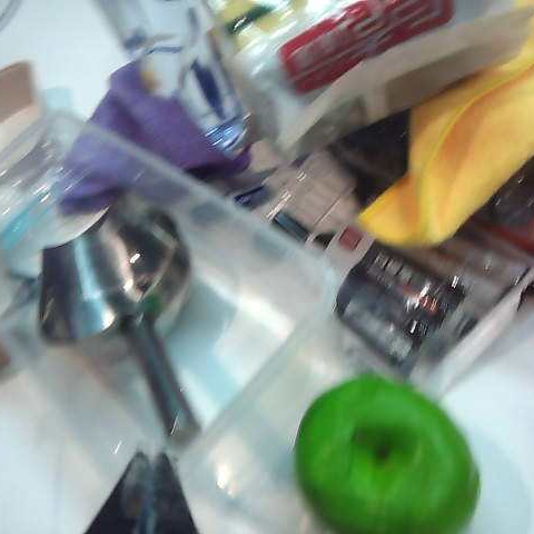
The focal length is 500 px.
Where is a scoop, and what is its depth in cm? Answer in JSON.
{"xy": [118, 278], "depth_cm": 31.6}
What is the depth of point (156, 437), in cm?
32.5
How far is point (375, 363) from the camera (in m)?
0.28
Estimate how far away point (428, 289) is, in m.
0.28
